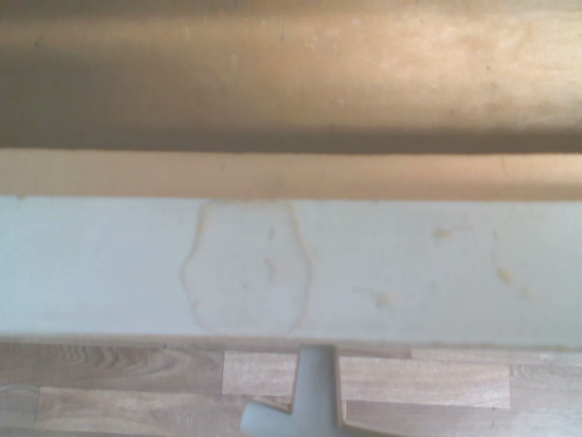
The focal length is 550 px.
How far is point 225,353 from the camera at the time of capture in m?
0.89

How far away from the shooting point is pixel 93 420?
0.88m

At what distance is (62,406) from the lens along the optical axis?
2.917ft

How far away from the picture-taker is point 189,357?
2.924 ft

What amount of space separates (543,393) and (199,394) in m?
0.53

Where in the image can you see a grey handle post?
(314,391)

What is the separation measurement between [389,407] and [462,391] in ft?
0.38

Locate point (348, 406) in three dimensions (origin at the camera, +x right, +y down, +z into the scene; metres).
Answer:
(0.088, 0.299, 0.862)

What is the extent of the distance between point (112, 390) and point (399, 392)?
1.491 ft

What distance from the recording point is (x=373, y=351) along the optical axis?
0.87 meters

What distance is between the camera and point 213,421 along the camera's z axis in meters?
0.87

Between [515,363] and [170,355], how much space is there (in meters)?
0.54

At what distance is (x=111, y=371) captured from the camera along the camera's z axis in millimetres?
895

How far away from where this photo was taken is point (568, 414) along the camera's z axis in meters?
0.84

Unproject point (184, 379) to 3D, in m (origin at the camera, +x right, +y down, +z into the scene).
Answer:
(-0.172, 0.263, 0.885)
